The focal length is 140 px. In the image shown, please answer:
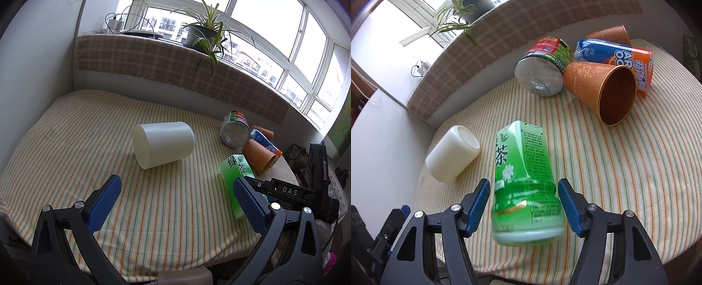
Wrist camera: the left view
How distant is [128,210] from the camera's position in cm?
16.3

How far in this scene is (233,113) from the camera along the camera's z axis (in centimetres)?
36.9

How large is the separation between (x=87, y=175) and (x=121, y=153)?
3.04 inches

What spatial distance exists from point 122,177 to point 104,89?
361 mm

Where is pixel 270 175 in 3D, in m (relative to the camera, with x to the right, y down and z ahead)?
(0.281, 0.108, 0.319)

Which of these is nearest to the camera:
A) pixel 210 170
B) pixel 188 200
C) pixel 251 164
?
pixel 188 200

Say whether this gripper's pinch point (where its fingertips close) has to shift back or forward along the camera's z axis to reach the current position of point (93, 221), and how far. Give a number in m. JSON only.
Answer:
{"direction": "back", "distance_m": 0.072}

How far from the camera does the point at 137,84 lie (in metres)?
0.413

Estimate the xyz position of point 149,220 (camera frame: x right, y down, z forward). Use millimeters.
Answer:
(-37, 114, 161)

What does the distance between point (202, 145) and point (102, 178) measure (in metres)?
0.233

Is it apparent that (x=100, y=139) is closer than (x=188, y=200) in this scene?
No

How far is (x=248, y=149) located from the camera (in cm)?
31.9

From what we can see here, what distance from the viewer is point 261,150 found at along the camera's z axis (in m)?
0.290

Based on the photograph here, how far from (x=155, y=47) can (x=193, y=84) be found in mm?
174

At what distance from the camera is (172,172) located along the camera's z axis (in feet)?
0.788

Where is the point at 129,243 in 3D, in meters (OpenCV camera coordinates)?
(-0.059, 0.133, 0.128)

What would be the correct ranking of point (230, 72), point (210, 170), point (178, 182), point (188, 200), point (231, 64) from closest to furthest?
point (188, 200) < point (178, 182) < point (210, 170) < point (230, 72) < point (231, 64)

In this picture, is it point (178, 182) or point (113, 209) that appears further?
point (178, 182)

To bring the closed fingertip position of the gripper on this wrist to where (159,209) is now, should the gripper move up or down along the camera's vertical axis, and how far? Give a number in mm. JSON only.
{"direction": "down", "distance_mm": 68}

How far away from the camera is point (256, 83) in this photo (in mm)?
409

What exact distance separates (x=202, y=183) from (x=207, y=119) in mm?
259

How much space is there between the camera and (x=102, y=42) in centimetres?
30.0

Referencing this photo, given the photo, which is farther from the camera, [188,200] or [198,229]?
[188,200]

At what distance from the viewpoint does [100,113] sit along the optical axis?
297 mm

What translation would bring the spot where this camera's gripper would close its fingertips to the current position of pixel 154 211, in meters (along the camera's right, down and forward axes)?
(-0.031, 0.070, 0.045)

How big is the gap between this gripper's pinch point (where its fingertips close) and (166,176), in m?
0.104

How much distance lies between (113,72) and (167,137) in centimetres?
34.0
